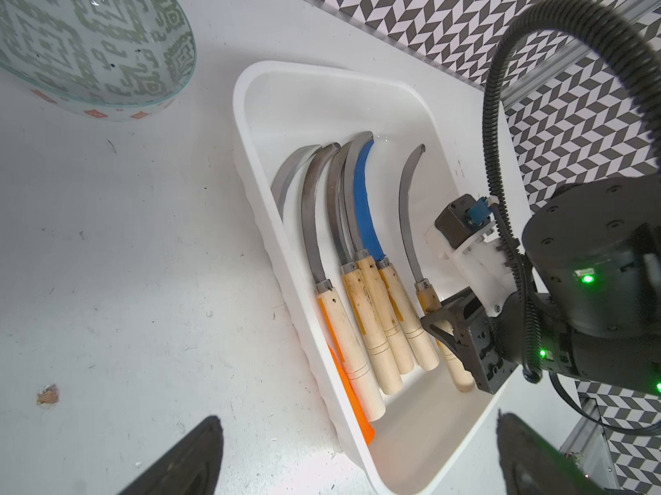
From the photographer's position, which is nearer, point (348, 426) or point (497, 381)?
point (348, 426)

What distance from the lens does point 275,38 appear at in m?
0.343

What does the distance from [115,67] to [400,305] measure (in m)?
0.327

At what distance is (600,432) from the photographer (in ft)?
1.856

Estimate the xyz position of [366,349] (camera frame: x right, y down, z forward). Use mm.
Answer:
(41, 107, 300)

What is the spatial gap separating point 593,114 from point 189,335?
2.786 ft

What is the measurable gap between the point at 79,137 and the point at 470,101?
67.3cm

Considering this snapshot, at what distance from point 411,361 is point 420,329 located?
0.036 metres

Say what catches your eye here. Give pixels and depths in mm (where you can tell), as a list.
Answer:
- blue blade [364,201]: 343 mm
- grey-bladed sickle [405,215]: 384 mm
- white tray [272,239]
- round patterned bowl [90,52]: 220 mm

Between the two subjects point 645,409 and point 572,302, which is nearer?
point 572,302

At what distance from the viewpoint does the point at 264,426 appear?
231mm

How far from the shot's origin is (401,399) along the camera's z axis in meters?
0.307

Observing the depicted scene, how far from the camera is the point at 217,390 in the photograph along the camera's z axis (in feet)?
0.722

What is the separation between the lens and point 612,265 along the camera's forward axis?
120 millimetres

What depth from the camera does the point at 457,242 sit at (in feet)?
0.763

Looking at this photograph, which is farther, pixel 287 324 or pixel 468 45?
pixel 468 45

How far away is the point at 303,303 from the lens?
0.674 ft

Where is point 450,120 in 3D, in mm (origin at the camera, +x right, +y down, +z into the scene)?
(236, -231, 545)
